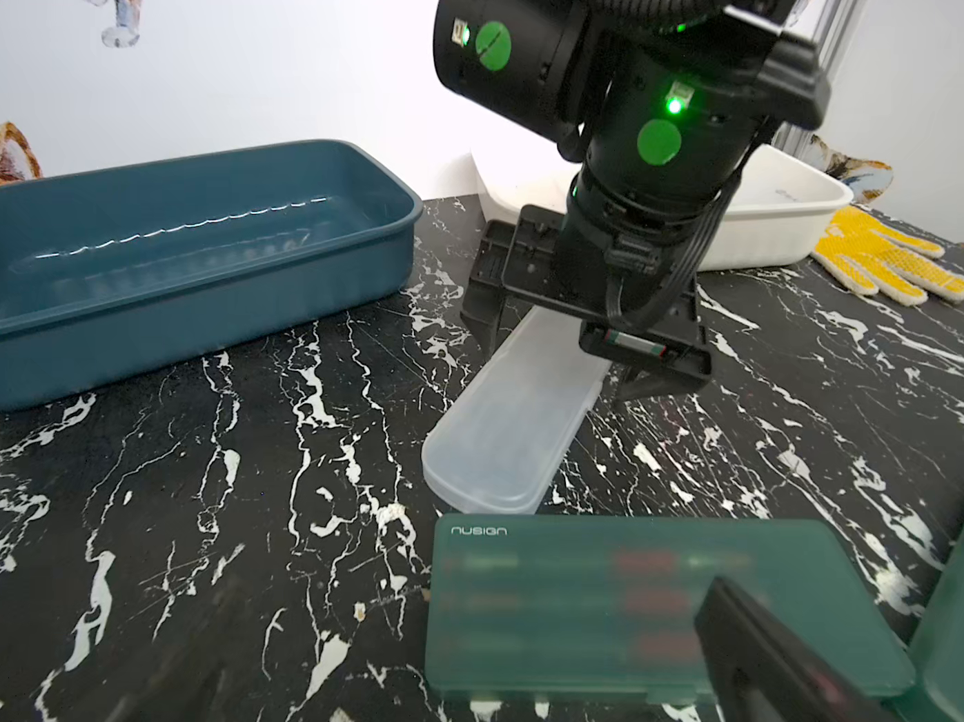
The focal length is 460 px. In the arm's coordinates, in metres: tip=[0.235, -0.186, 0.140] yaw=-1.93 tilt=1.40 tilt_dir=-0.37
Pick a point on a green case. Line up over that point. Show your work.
Green case: pixel (564, 603)
Going straight down, the gripper lands: below the image
Gap right in the image ≈ 0.044 m
Gap up in the image ≈ 0.054 m
Image right, in the arm's axes = (cos(yaw), sin(yaw)) = (cos(-1.93), sin(-1.93)) = (-0.352, -0.936)
Image up, in the arm's axes = (-sin(yaw), cos(yaw)) = (0.936, -0.352)
Move = gap right * image right + gap up * image up = 0.044 * (-0.352, -0.936) + 0.054 * (0.936, -0.352) = (0.035, -0.060) m
Target = tip + move = (0.235, -0.186) + (0.035, -0.060) = (0.270, -0.246) m
Length of the move = sqrt(0.035^2 + (-0.060)^2) = 0.069 m
Lined up before the move (within 0.02 m)? 0.069 >= 0.02, so no
